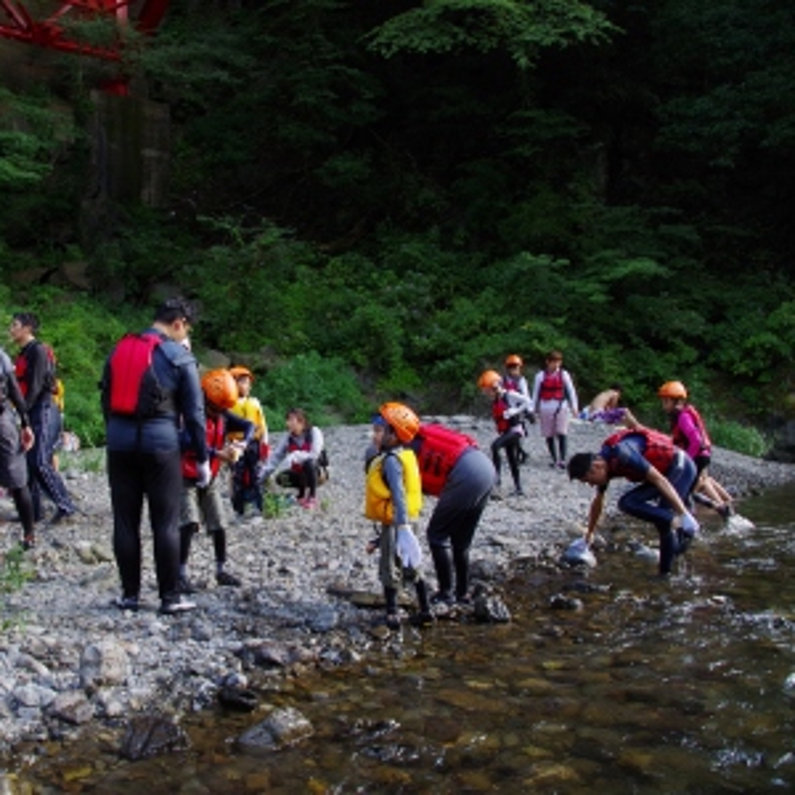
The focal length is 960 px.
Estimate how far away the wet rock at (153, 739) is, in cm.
481.2
